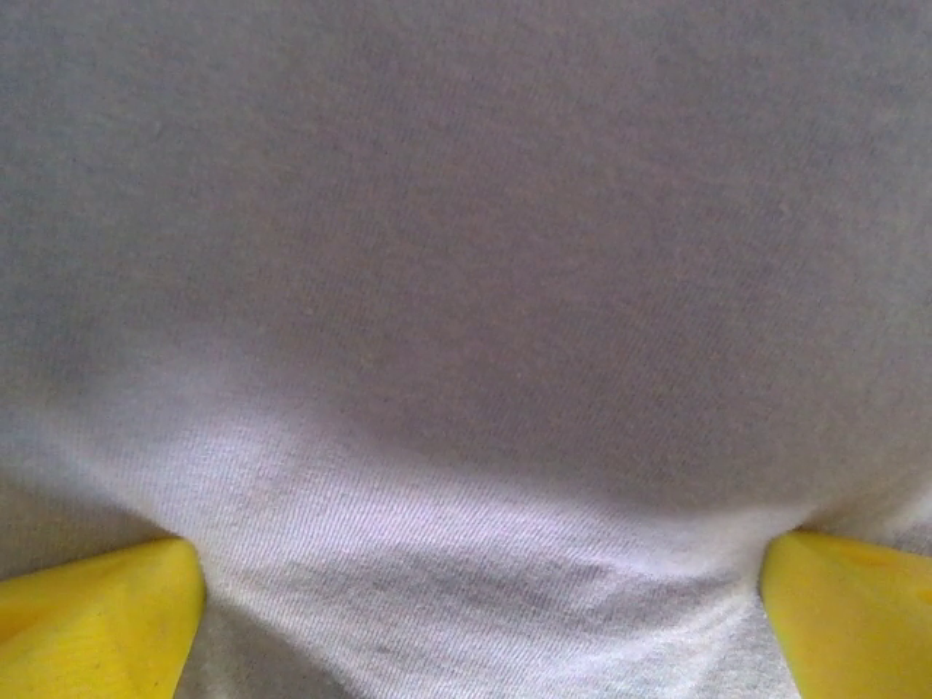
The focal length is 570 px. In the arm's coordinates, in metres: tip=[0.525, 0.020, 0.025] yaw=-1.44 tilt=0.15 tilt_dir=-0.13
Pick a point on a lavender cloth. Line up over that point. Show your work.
Lavender cloth: pixel (466, 291)
Where the gripper would land: (481, 547)
Offset right in the picture ≈ -0.001 m
Offset up in the picture ≈ 0.045 m
Picture right, in the arm's axes = (cos(yaw), sin(yaw)) = (cos(-1.44), sin(-1.44)) = (0.130, -0.991)
Picture up, in the arm's axes = (-sin(yaw), cos(yaw)) = (0.991, 0.130)
Move = offset right × picture right + offset up × picture up = -0.001 × (0.130, -0.991) + 0.045 × (0.991, 0.130) = (0.044, 0.007) m
Target = tip + move = (0.525, 0.020) + (0.044, 0.007) = (0.569, 0.027) m
Length of the move = √(0.044² + 0.007²) = 0.045 m
Lined up to begin with (within 0.02 m)? 0.045 ≥ 0.02, so no
